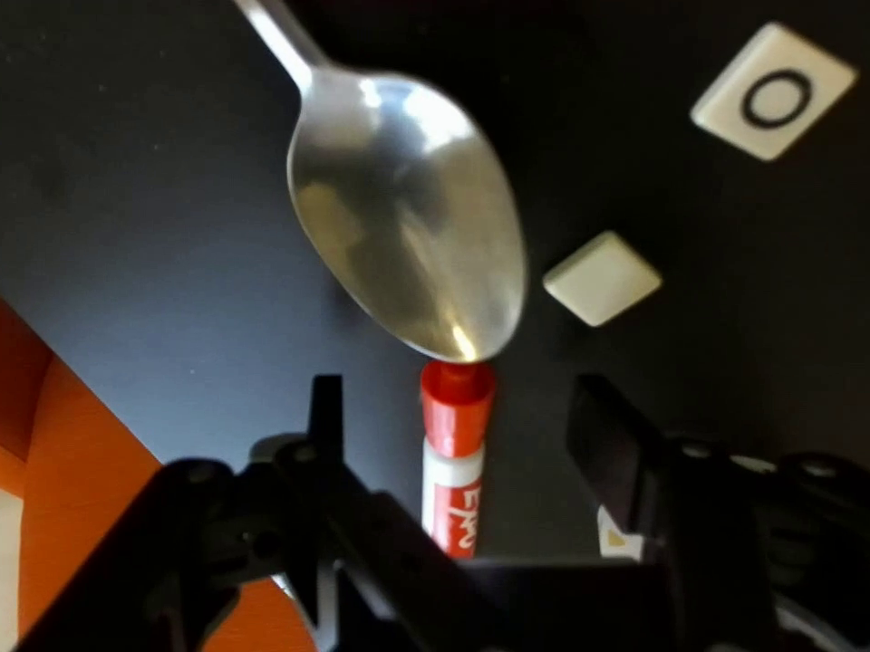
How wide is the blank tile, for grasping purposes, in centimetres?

1.9 cm

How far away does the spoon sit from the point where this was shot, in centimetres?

13.2 cm

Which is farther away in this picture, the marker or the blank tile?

the marker

